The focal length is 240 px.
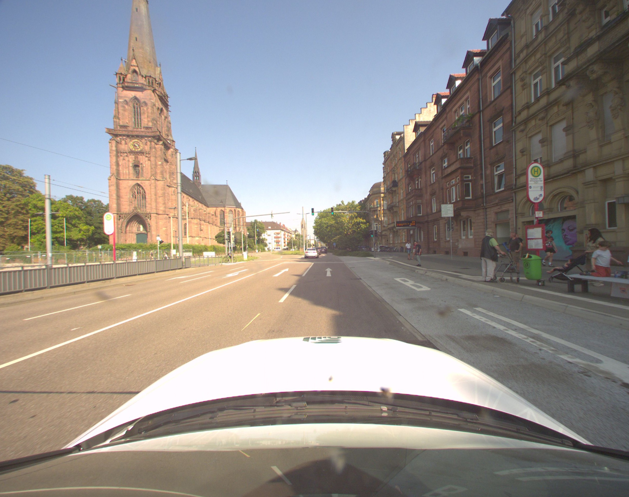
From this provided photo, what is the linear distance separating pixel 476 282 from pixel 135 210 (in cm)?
7485

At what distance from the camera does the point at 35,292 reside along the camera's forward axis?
8740mm

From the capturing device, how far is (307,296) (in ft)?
24.2

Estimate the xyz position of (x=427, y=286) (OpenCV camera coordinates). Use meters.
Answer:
(3.81, 1.35, 8.22)

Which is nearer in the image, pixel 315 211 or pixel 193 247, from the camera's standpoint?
pixel 315 211

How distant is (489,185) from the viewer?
62.2 feet

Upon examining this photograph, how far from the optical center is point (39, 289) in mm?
9052

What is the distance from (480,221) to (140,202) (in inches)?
2946

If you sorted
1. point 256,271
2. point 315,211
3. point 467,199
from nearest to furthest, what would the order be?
point 256,271 → point 467,199 → point 315,211

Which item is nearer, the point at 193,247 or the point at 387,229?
the point at 387,229

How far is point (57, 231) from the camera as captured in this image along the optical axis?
45.6 m

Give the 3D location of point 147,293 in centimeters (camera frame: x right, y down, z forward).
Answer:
(-638, 171, 875)

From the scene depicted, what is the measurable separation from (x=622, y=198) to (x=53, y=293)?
77.5ft

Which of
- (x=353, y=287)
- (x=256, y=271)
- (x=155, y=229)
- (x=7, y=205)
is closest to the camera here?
(x=353, y=287)

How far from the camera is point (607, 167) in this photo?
10.8 metres

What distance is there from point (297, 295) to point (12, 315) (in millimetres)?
7669

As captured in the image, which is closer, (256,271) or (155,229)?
(256,271)

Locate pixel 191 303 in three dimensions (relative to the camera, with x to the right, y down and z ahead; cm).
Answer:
(-356, 156, 659)

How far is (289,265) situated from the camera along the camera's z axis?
19724mm

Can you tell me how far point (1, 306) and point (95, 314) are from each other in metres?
4.73

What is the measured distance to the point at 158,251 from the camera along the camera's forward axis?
168 feet

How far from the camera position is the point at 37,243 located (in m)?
43.8

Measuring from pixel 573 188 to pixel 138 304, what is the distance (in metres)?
20.2
